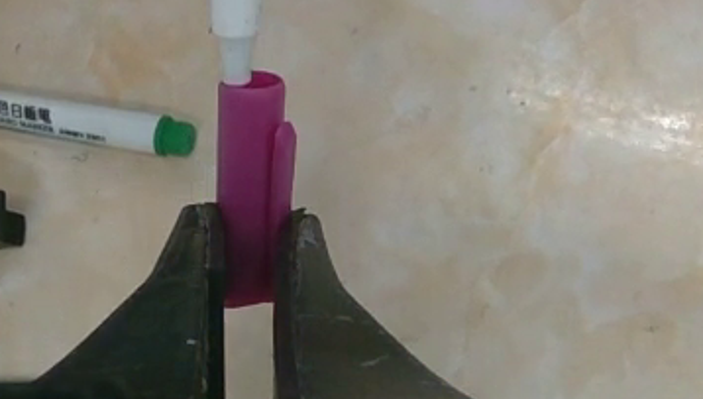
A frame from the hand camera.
Of the spot at <218, 225> and the spot at <299, 166>, is the latter farther from the camera? Yes or no? Yes.
I'm trying to tell which is farther from the camera, the spot at <423, 388> or the spot at <146, 109>. spot at <146, 109>
Can you tell how far the spot at <405, 4> is from the camera? I need it in mm. Just the number. 217
Less than 300mm between the lens and the spot at <523, 73>? Yes or no? Yes.
Quick one: depth of the spot at <321, 109>? I need it in mm. Just the number. 214
From the spot at <321, 109>, how far is the spot at <423, 388>? I need it in mm. Just the number. 137
